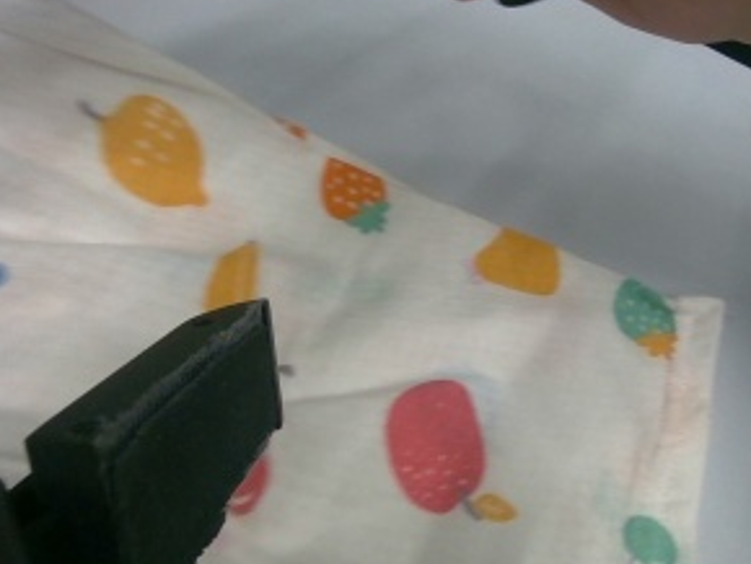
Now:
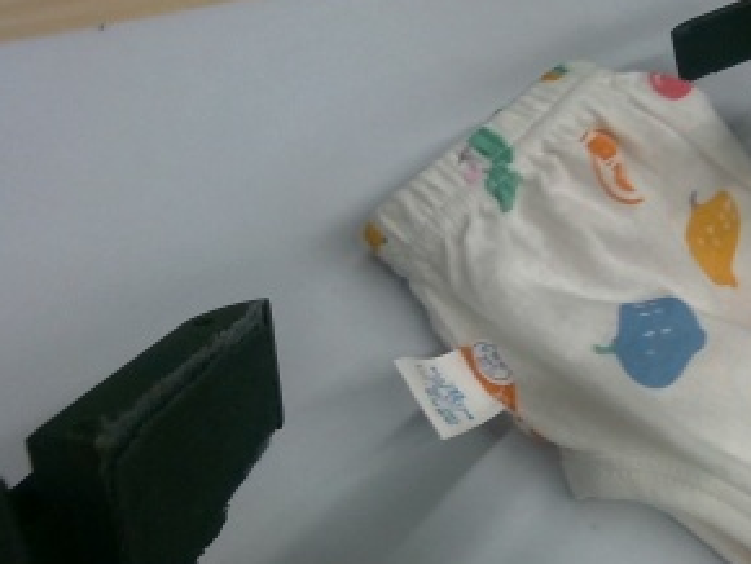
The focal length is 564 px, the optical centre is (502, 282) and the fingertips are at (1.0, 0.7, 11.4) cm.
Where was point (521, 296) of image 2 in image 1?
out of view
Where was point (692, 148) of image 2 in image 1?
[32, 45]
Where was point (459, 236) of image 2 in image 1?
out of view
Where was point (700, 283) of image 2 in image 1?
[111, 211]
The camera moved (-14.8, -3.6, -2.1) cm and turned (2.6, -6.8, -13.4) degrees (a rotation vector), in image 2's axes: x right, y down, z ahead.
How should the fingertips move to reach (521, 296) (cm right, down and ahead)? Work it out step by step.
Match in image 1: out of view, so can't triangulate
Depth by eye ≈ 14.7 cm
Right of the camera = (x - centre x) × depth / focal length = (521 - 502) × 14.7 / 564 = 0.5 cm
Down from the camera = (y - centre y) × depth / focal length = (296 - 282) × 14.7 / 564 = 0.4 cm
Offset = (right, down, depth) - fingertips = (0.5, 0.4, 14.7) - (1.0, 0.7, 11.4) = (-0.5, -0.3, 3.3) cm
Would closing now pinch that exact spot? no
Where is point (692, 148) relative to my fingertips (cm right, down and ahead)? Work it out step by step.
Match in image 1: (32, 45)
Lens distortion: small
Corrected for the turn = (32, 45) rotated by (-2.6, 6.8, 13.4) degrees = (199, 7)
Shift in x = 199 - 692 = -493 px
Pixels from centre = 199 - 502 = -303 px
Depth = (focal length × move right - pixels from centre × move ahead) / shift = (564 × (-14.8) - (-303) × (-2.1)) / (-493) = (-8347.2 - 636.3) / (-493) = -8983.5 / (-493) = 18.2 cm
Right of the camera = (x - centre x) × depth / focal length = (692 - 502) × 18.2 / 564 = 6.1 cm
Down from the camera = (y - centre y) × depth / focal length = (148 - 282) × 18.2 / 564 = -4.3 cm
Offset = (right, down, depth) - fingertips = (6.1, -4.3, 18.2) - (1.0, 0.7, 11.4) = (5.1, -5.0, 6.8) cm
Would closing now pinch that exact spot? no
